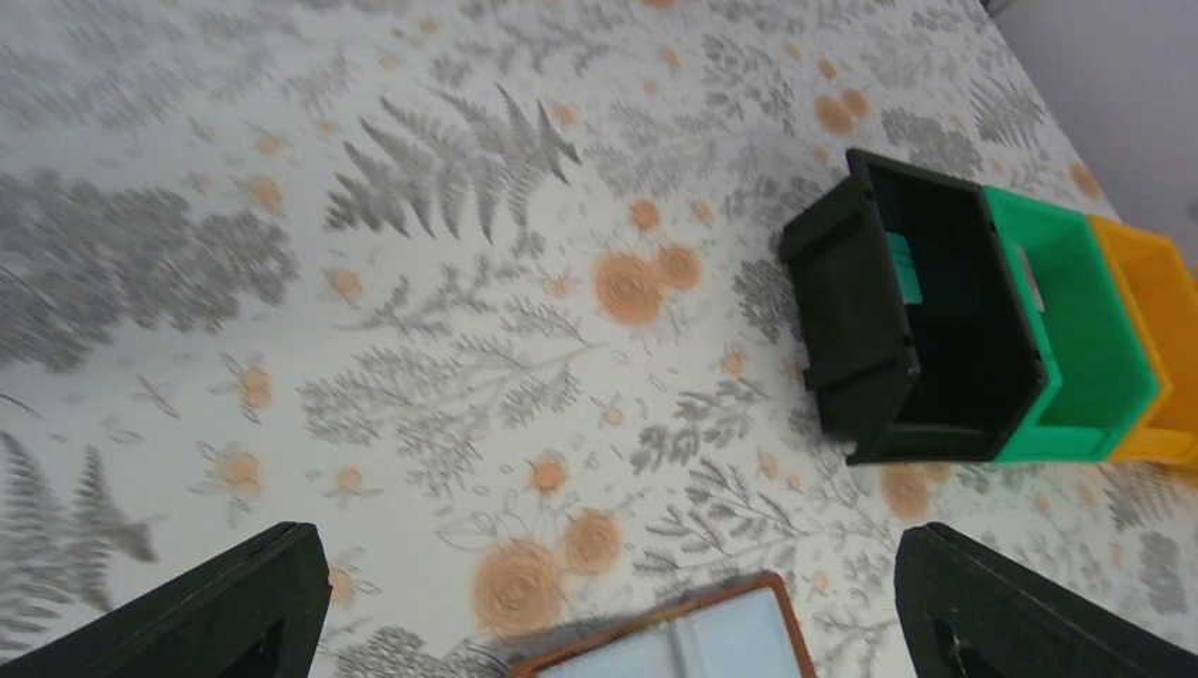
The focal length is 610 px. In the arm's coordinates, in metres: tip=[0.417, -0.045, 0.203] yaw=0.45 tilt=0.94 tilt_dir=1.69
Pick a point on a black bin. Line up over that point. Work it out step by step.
Black bin: pixel (892, 401)
Going straight down, the gripper lands at: (433, 599)
Offset right in the picture ≈ 0.218 m
Offset up in the picture ≈ 0.096 m
Picture right, in the arm's axes = (cos(yaw), sin(yaw)) = (cos(0.45), sin(0.45)) = (0.900, 0.435)
Picture up, in the arm's axes = (-sin(yaw), cos(yaw)) = (-0.435, 0.900)
Move = offset right × picture right + offset up × picture up = 0.218 × (0.900, 0.435) + 0.096 × (-0.435, 0.900) = (0.154, 0.181) m
New position = tip + move = (0.417, -0.045) + (0.154, 0.181) = (0.571, 0.136) m
Length of the move = √(0.154² + 0.181²) = 0.238 m
Lined up before moving (within 0.02 m)? 0.238 ≥ 0.02, so no
